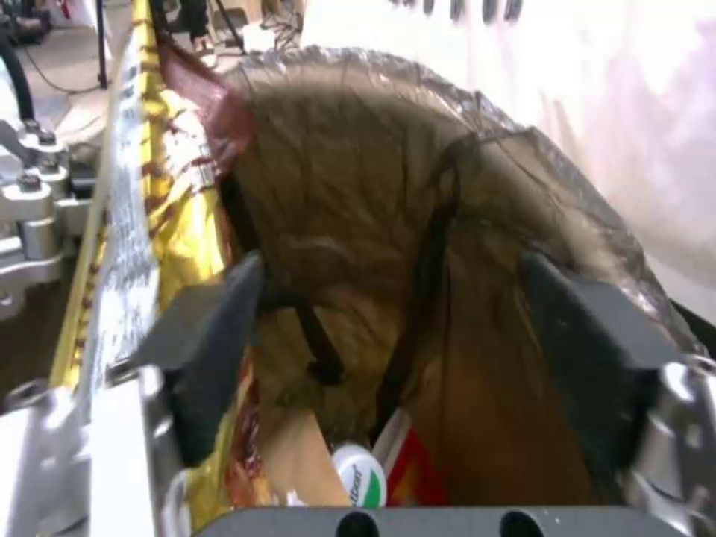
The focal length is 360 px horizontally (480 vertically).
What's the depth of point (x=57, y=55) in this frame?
I'd estimate 78.4 inches.
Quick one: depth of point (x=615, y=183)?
Around 13.0 inches.
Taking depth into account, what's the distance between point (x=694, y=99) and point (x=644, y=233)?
Approximately 3.5 inches.
